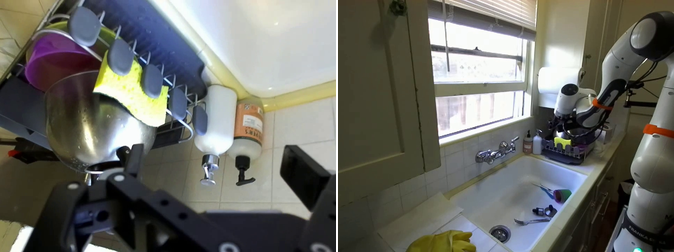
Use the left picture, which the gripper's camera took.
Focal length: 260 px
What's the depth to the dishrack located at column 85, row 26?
Depth: 353 mm.
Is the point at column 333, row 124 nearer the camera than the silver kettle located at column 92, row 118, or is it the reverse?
The silver kettle located at column 92, row 118 is the nearer one.
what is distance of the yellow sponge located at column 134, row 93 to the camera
Estimated at 362 mm.
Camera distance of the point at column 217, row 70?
Around 511 mm.
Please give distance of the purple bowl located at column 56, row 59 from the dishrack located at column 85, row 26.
approx 81 mm
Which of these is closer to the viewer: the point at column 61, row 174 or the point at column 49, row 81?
It looks like the point at column 49, row 81 is nearer.
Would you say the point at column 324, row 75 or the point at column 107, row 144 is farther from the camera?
The point at column 324, row 75 is the farther one.
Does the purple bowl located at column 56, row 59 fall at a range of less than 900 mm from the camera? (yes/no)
yes
